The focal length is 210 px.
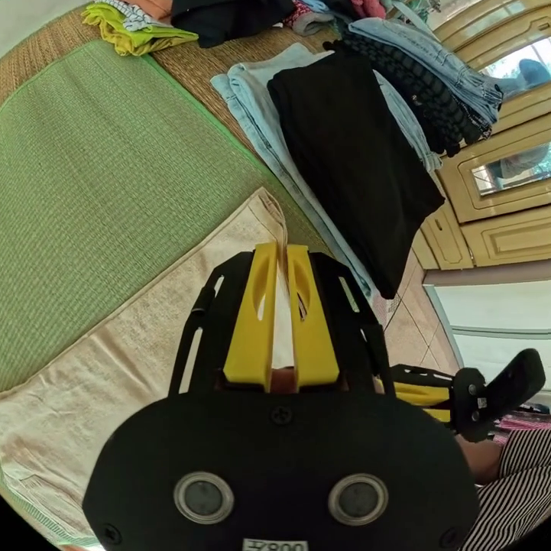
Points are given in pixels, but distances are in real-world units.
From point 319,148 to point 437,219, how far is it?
5.520ft

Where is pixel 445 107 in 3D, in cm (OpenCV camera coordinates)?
(53.7, -51.3, 40.0)

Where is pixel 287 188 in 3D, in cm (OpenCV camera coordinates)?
(2.4, -17.7, 41.3)

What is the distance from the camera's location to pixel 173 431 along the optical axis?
4.6 centimetres

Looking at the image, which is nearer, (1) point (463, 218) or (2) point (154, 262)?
(2) point (154, 262)

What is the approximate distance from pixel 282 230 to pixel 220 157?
19.1 cm

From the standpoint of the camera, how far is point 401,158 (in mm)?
452

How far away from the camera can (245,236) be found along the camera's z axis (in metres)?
0.391

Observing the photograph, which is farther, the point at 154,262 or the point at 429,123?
the point at 429,123

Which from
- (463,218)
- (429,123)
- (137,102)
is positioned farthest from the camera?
(463,218)

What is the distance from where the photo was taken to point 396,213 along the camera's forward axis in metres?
0.436

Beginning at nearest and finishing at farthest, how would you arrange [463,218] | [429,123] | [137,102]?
[137,102]
[429,123]
[463,218]

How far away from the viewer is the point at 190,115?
13.65 inches

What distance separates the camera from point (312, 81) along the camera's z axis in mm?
292

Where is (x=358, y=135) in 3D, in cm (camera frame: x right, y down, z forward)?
(17.3, -28.7, 36.3)

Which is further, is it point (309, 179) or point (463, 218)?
point (463, 218)

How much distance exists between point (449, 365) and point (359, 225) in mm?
3546

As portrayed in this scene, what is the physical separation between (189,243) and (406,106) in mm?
780

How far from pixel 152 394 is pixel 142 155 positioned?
0.431m

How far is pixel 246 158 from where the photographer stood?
392 mm

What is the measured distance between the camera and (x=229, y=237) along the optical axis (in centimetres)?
38.1

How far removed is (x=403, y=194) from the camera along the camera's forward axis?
47.3 cm

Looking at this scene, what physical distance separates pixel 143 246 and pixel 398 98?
32.74 inches
